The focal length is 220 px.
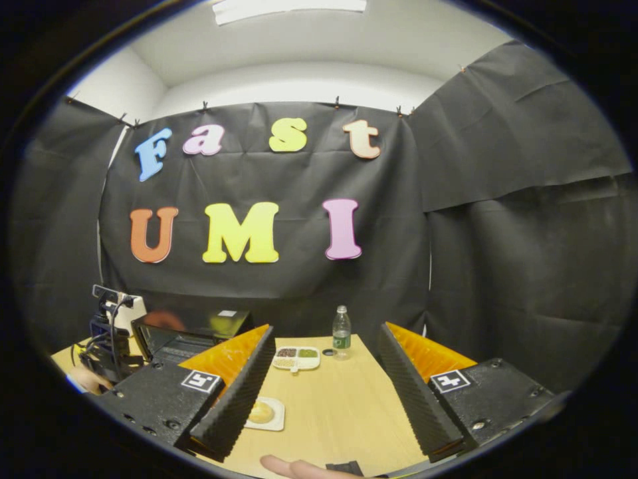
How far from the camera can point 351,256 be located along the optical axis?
0.982m

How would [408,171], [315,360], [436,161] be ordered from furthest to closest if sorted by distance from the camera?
[408,171] → [436,161] → [315,360]

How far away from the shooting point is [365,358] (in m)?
0.641

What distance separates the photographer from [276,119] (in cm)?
99.7

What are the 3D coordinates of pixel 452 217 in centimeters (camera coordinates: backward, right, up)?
(-83.3, 60.5, 11.9)

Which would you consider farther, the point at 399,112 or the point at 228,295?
the point at 399,112

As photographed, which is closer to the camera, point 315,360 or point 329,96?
point 315,360

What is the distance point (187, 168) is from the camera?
0.891m

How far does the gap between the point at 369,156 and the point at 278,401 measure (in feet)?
4.057

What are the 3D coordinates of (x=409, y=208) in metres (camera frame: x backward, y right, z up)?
(-1.039, 0.470, 0.185)

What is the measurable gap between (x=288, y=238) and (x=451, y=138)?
37.78 inches

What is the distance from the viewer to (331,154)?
102.1cm

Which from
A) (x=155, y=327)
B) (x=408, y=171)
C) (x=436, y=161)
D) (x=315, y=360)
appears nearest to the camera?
(x=155, y=327)

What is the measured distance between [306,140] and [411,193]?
646 millimetres

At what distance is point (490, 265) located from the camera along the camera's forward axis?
0.597 m

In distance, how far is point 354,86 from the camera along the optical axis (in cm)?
113.6

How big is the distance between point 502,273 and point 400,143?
949 mm

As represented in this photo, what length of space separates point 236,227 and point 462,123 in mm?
1189

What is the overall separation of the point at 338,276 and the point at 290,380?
0.579 m

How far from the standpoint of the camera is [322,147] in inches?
40.69

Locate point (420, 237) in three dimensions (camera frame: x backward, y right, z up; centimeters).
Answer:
(-102.0, 52.4, 1.6)

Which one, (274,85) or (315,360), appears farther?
(274,85)

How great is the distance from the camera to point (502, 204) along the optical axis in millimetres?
536
